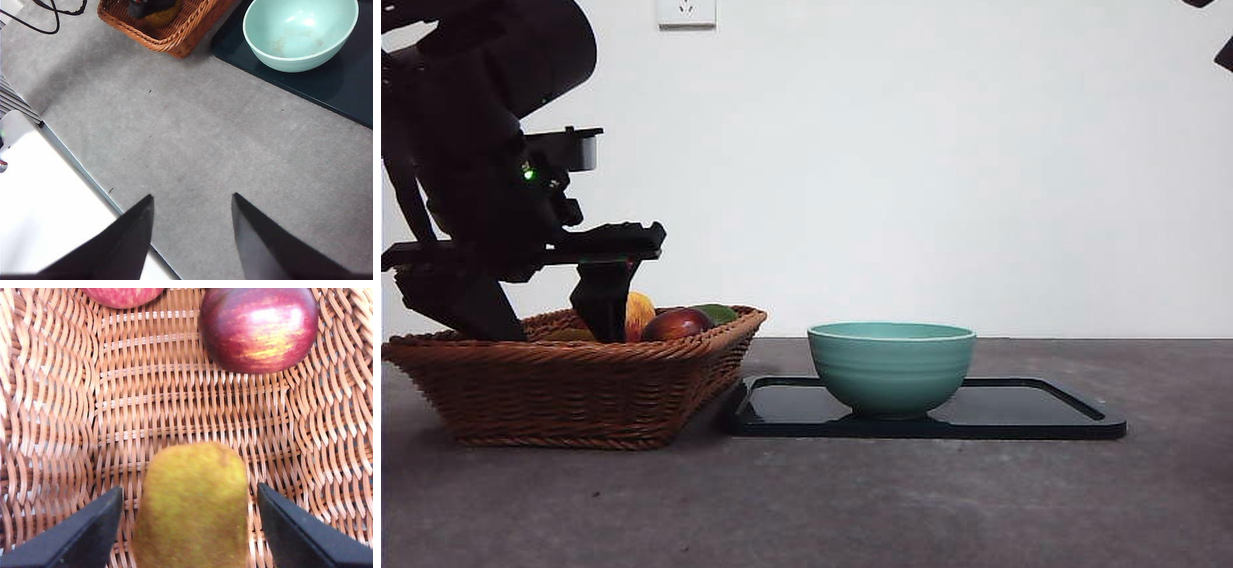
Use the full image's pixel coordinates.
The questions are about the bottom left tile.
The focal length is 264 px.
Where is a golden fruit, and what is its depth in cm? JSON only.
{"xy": [193, 507], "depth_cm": 11.0}
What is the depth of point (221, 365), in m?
0.163
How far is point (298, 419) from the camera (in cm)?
17.0
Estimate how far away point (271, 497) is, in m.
0.105
